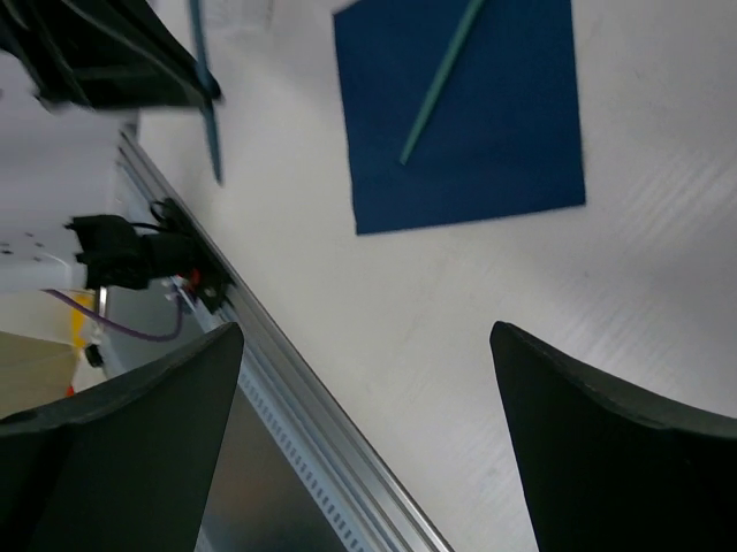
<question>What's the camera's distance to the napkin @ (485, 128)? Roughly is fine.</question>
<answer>approximately 31 centimetres</answer>
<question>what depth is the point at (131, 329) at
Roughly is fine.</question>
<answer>approximately 86 centimetres</answer>
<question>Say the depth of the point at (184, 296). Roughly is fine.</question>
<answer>approximately 67 centimetres</answer>
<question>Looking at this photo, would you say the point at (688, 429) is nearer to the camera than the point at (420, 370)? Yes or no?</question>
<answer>yes</answer>
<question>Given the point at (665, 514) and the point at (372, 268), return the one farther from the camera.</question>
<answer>the point at (372, 268)</answer>
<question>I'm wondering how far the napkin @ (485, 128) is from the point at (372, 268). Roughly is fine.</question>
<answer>approximately 15 centimetres</answer>
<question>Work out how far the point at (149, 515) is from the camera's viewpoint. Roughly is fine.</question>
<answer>approximately 9 centimetres</answer>
